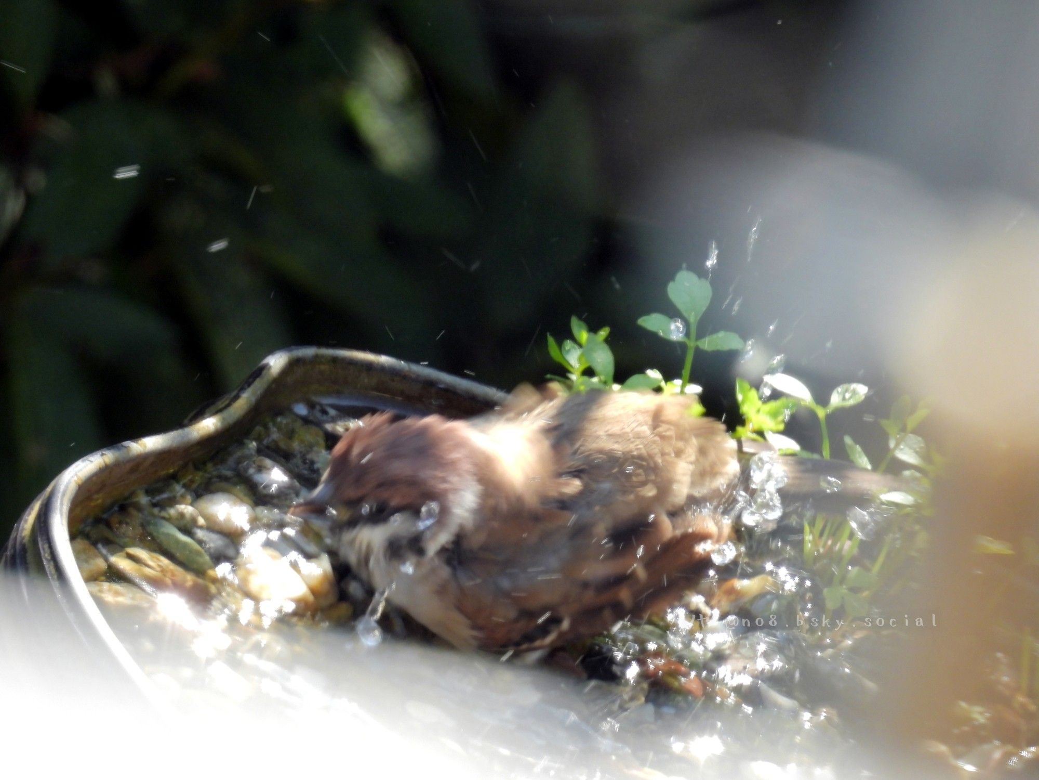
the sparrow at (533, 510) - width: 57 mm
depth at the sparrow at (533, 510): 349 mm
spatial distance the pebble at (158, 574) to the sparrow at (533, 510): 82 mm
